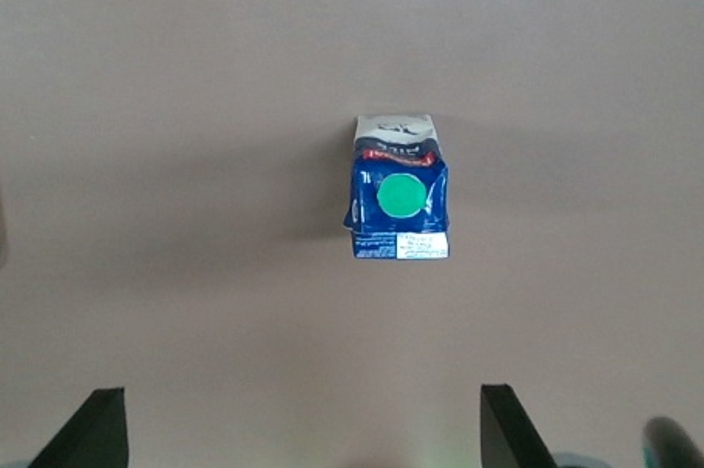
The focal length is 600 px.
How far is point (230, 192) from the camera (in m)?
0.650
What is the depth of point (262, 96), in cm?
62.5
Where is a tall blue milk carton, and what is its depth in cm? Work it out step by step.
Pixel: (396, 220)
Endpoints: (351, 187), (445, 187)
Apparent span = 445 - 351 = 94 px
Actual span: about 7.0 cm
Depth = focal length * actual span / apparent span = 600 * 7.0 / 94 = 44.7 cm
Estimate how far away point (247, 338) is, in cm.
68.9
